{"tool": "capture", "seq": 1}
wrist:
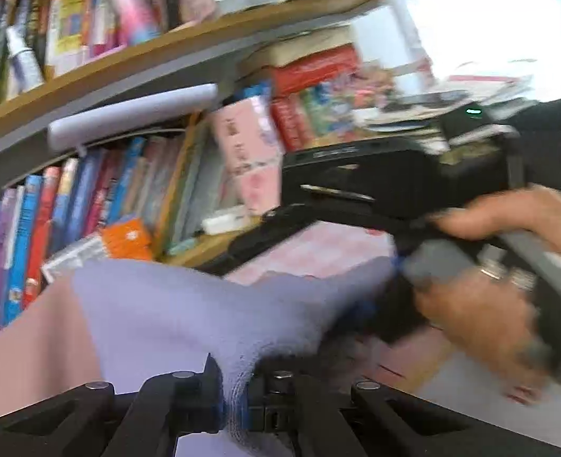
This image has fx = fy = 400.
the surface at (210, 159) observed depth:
57.8 centimeters
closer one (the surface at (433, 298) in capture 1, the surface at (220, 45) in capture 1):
the surface at (433, 298) in capture 1
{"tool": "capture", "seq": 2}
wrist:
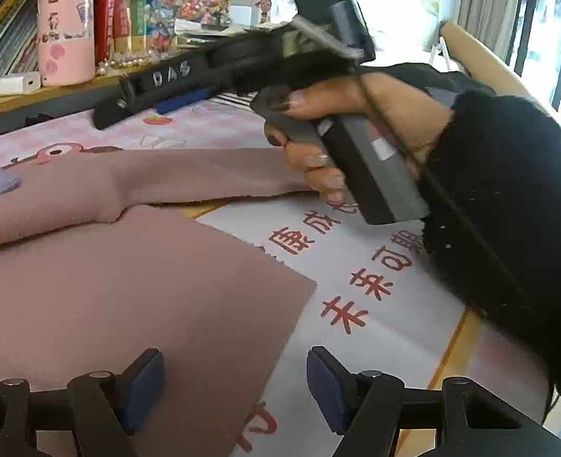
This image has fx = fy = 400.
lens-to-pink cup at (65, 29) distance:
42.2 centimeters
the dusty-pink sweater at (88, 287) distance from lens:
18.3 centimeters
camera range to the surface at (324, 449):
13.4 centimeters
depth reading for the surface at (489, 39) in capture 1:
123.9 centimeters
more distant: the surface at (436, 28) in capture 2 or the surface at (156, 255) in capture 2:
the surface at (436, 28) in capture 2
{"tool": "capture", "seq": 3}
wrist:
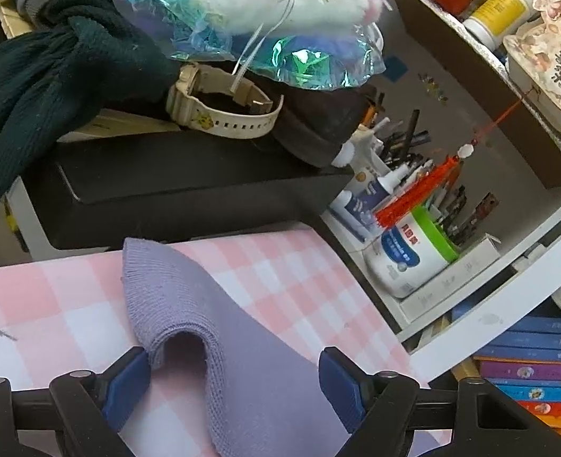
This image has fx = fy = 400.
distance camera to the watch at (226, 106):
30.2 centimeters
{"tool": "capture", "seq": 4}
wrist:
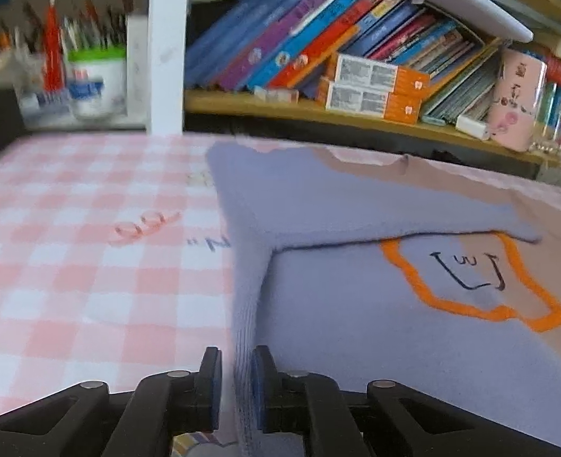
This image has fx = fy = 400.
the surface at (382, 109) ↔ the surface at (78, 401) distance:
53.8 centimeters
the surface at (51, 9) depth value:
38.0 centimeters
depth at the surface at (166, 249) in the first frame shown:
54.8 centimeters
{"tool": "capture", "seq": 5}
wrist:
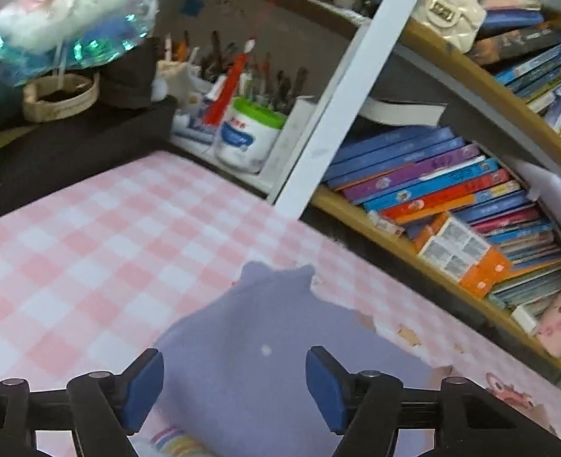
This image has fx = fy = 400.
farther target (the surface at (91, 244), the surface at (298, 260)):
the surface at (298, 260)
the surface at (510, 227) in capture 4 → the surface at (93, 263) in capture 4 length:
36.9 centimeters
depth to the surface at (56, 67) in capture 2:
44.4 centimeters
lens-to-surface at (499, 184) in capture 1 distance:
16.9 centimeters
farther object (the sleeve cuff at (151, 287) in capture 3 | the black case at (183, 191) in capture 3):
the black case
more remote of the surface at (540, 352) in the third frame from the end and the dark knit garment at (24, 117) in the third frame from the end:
the surface at (540, 352) in the third frame from the end
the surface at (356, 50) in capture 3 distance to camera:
28.2 centimeters
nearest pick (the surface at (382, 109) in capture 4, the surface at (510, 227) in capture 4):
the surface at (510, 227) in capture 4
